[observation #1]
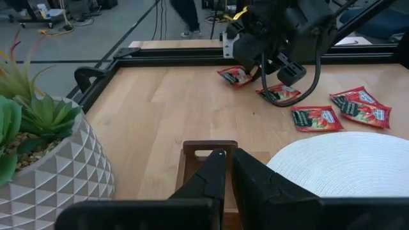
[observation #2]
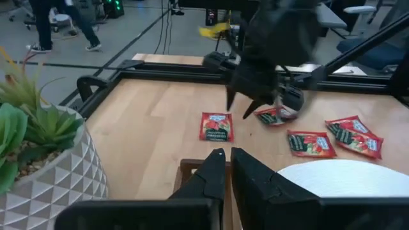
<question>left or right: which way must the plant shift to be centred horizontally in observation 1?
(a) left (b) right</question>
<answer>(b)</answer>
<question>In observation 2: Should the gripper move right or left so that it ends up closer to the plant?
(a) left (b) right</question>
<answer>(a)</answer>
